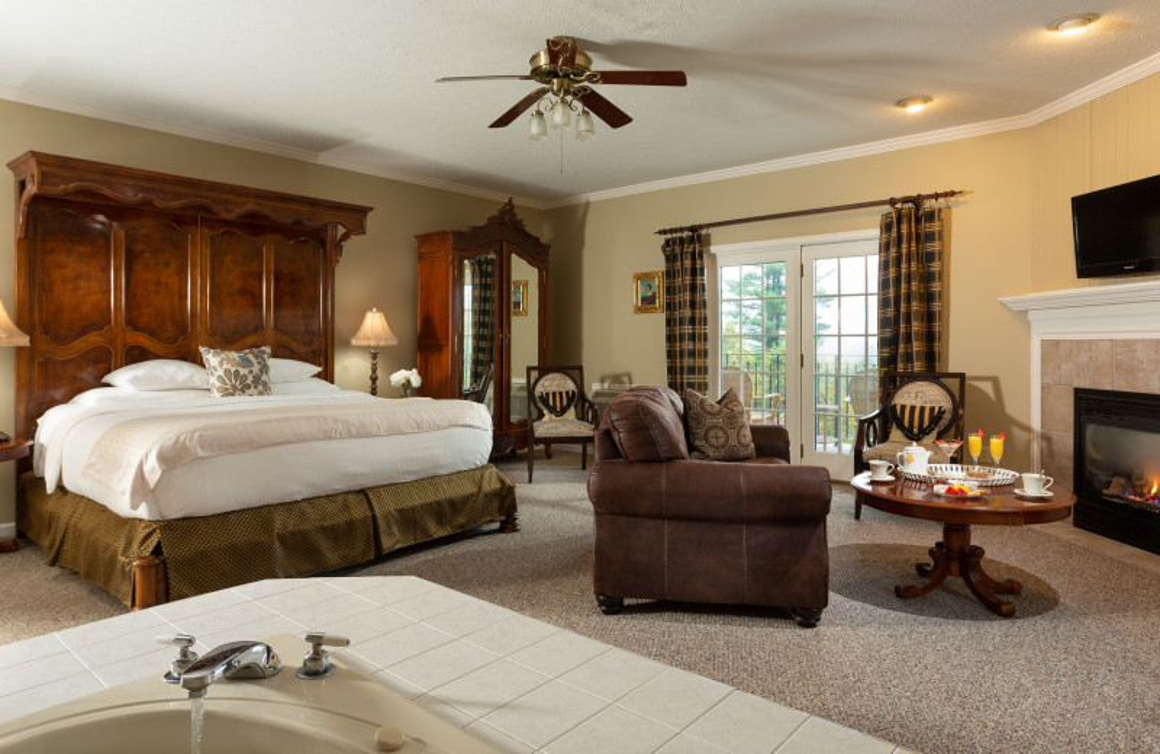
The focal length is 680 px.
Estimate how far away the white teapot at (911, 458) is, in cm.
314.5
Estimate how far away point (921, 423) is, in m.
4.52
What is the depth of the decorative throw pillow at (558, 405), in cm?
598.8
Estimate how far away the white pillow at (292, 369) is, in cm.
464.8
